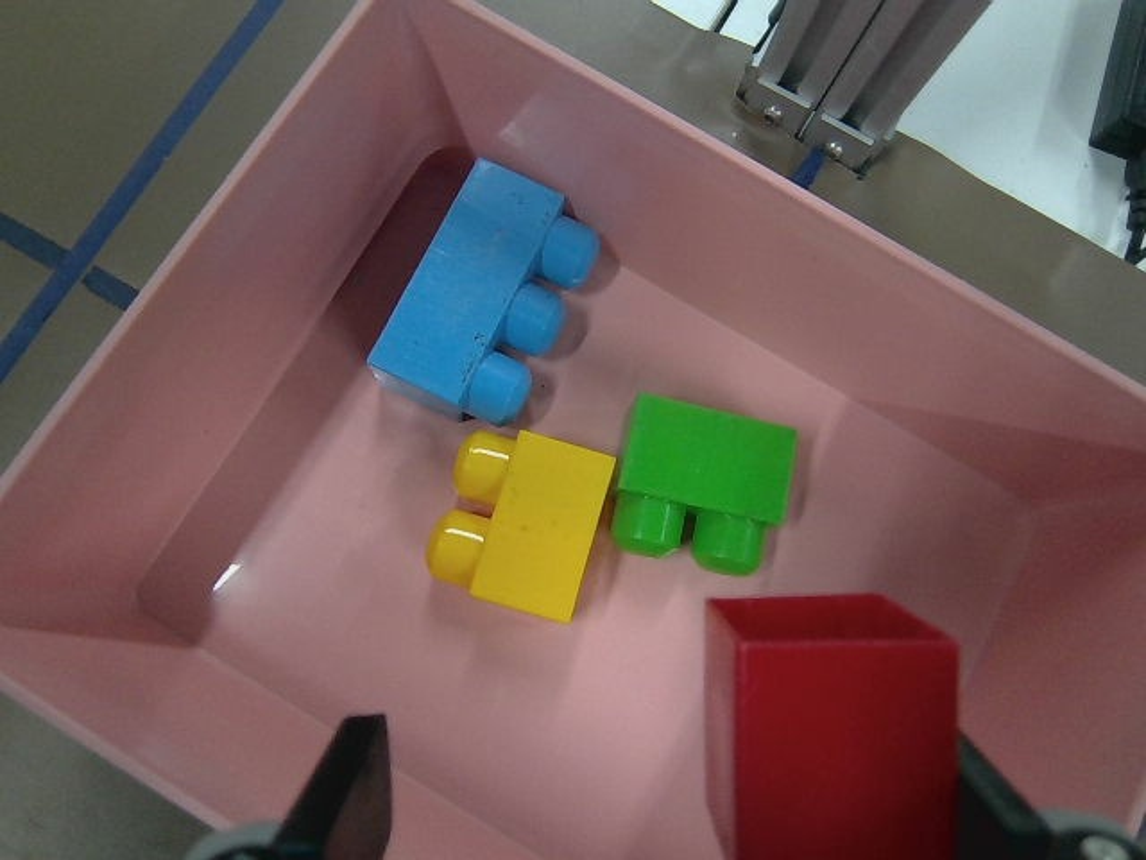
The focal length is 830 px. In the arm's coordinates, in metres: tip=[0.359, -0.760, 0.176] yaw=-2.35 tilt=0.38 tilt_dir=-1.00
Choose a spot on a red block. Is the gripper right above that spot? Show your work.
Red block: pixel (829, 697)
Spot straight below the gripper: (575, 689)
Error right in the image ≈ 0.023 m
Error up in the image ≈ 0.008 m
Image right, in the arm's axes = (cos(yaw), sin(yaw)) = (cos(-2.35), sin(-2.35)) = (-0.703, -0.711)
Image up, in the arm's axes = (-sin(yaw), cos(yaw)) = (0.711, -0.703)
Move = error right · image right + error up · image up = 0.023 · (-0.703, -0.711) + 0.008 · (0.711, -0.703) = (-0.010, -0.022) m
New position = tip + move = (0.359, -0.760) + (-0.010, -0.022) = (0.349, -0.782) m
Length of the move = √((-0.010)² + (-0.022)²) = 0.024 m
Lined up (within 0.02 m)? 0.024 ≥ 0.02, so no
